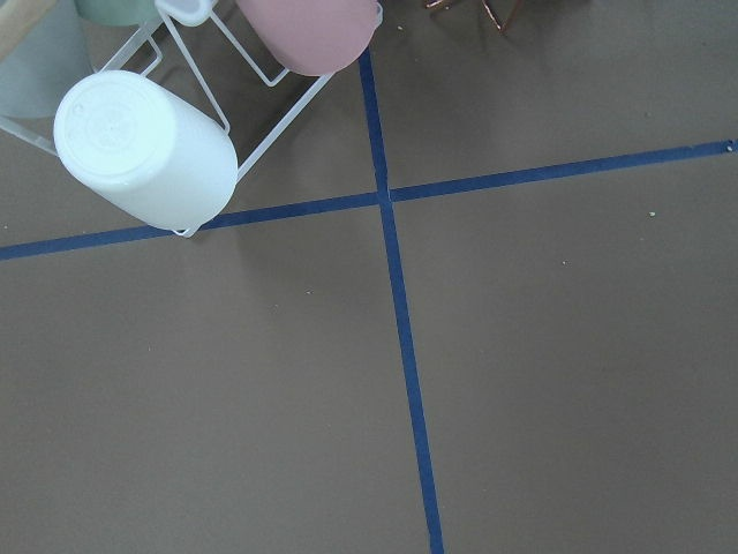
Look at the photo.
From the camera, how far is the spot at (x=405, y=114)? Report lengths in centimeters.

About 40.8 centimeters from the camera.

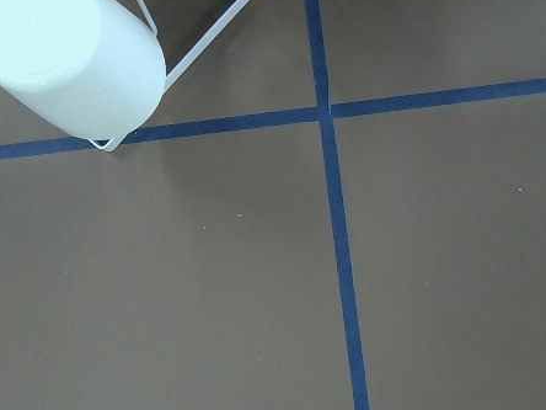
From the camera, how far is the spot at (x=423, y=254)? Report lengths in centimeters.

About 38.8 centimeters from the camera.

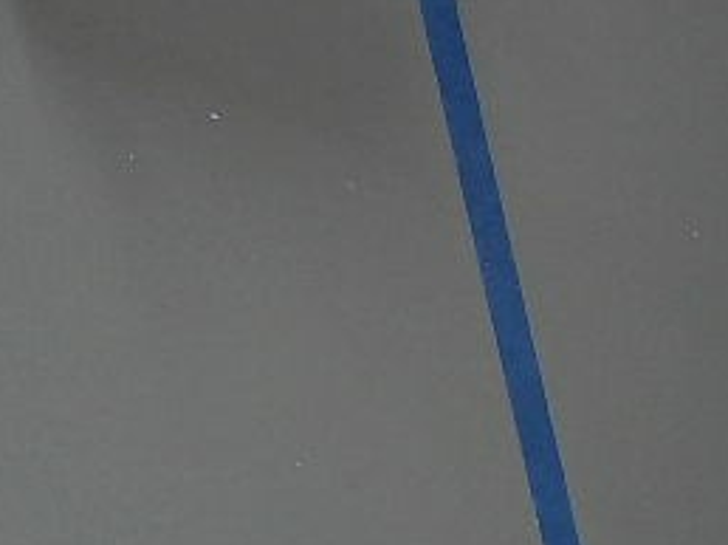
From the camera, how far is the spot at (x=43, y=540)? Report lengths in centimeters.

About 37.0 centimeters from the camera.

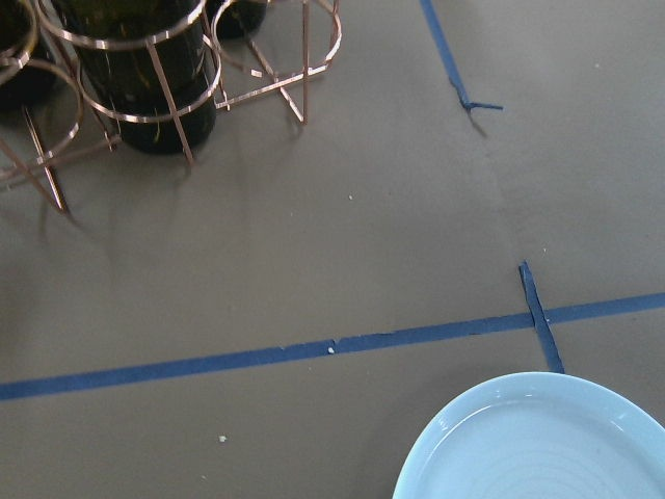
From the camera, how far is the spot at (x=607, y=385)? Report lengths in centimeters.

About 29.9 centimeters from the camera.

